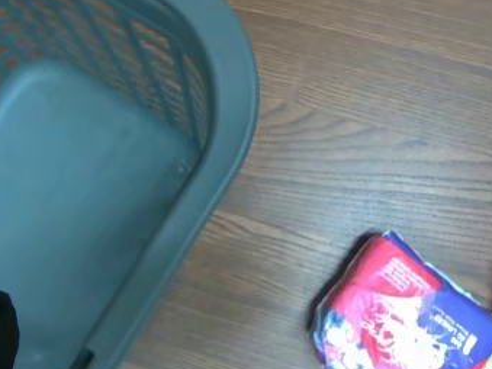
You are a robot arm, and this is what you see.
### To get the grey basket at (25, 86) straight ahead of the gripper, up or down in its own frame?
down

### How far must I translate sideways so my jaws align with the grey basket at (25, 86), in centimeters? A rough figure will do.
23 to the left

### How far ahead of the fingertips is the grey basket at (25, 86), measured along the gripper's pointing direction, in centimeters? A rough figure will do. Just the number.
38

